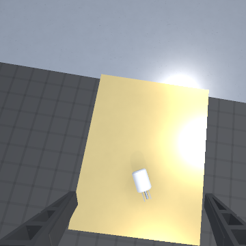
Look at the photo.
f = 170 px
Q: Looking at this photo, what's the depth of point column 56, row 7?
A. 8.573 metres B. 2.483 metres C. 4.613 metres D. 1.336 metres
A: D. 1.336 metres
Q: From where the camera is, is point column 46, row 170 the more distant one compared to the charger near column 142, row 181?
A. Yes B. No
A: A. Yes
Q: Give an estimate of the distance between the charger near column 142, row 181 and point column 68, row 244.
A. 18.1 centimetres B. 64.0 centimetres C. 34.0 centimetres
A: A. 18.1 centimetres
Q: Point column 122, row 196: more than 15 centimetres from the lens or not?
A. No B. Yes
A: B. Yes
